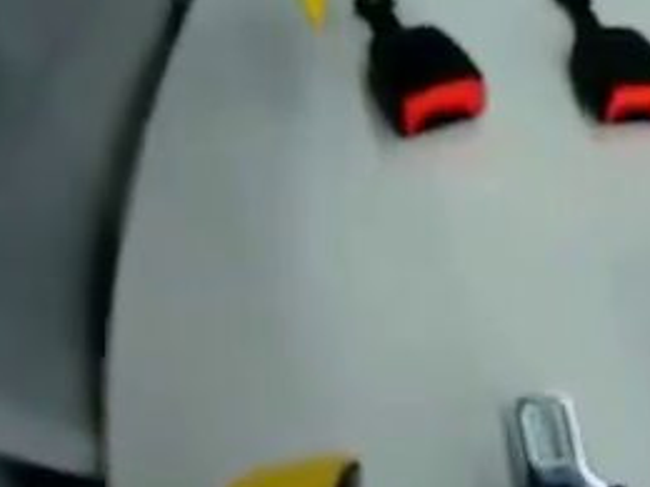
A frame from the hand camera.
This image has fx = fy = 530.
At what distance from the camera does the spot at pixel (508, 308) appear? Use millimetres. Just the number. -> 214
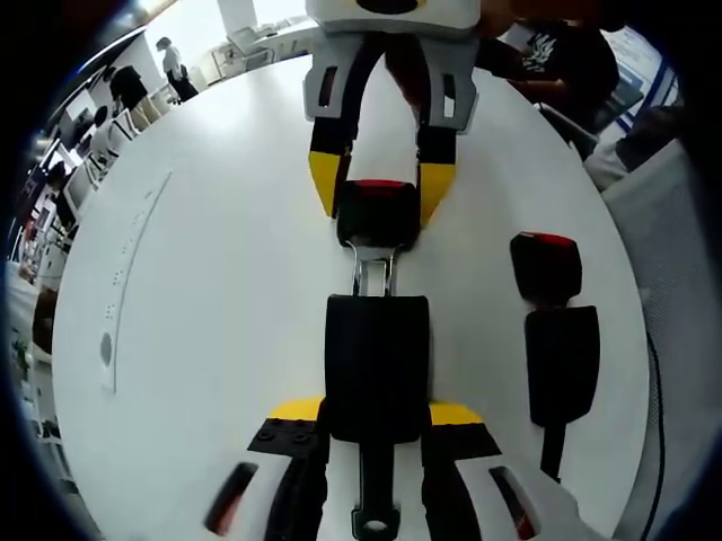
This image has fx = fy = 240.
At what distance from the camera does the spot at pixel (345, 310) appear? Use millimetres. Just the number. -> 108
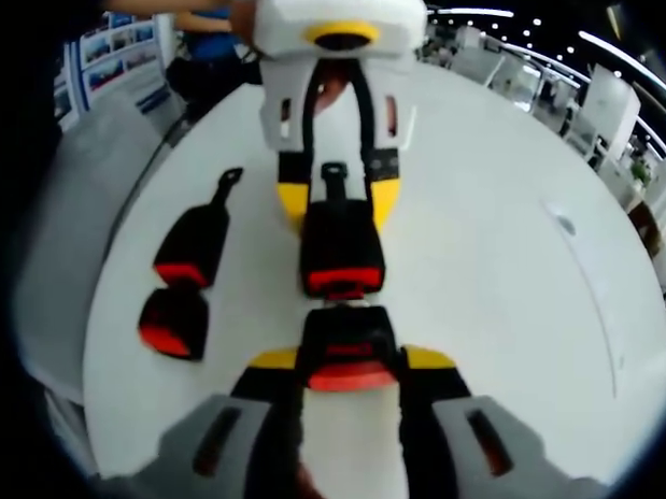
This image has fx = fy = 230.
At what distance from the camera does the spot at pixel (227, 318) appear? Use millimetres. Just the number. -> 142
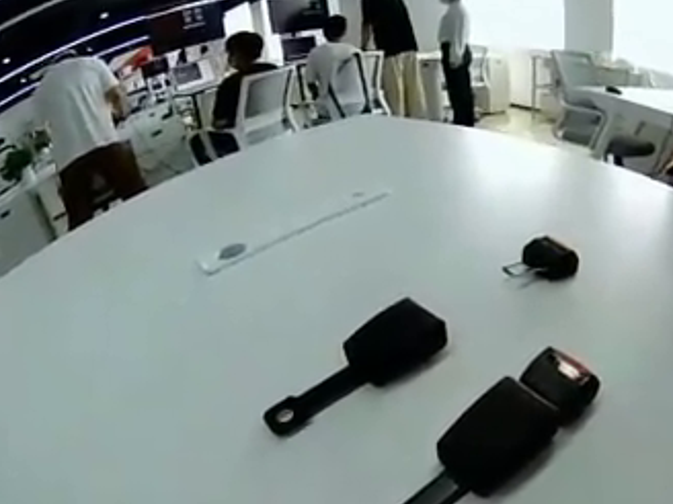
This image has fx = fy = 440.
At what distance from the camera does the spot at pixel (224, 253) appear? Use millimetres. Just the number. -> 587
